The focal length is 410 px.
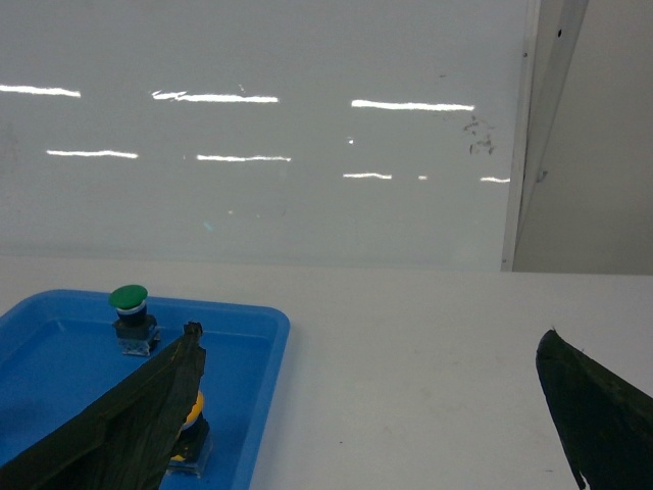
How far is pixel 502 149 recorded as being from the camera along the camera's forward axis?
2.032ft

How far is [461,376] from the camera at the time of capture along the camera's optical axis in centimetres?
45.1

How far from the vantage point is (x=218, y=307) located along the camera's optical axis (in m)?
0.485

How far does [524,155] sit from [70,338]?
65.9 cm

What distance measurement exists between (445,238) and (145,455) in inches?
24.04

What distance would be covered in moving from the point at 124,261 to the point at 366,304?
376 millimetres

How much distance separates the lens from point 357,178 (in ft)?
2.039

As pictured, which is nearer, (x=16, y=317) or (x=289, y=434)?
(x=289, y=434)

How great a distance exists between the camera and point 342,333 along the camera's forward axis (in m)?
0.503

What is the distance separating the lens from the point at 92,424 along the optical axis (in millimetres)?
69

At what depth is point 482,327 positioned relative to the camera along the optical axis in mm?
522

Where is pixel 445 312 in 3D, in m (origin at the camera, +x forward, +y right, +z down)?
(0.546, 0.147, 0.077)

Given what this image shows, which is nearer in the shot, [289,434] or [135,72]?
[289,434]

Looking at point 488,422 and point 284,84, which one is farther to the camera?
point 284,84

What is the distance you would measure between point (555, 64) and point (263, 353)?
0.550m

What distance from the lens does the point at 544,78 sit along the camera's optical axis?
1.898 feet

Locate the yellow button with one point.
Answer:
[194, 412]

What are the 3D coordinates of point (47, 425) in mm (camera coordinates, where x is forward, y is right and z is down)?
(375, -264, 156)
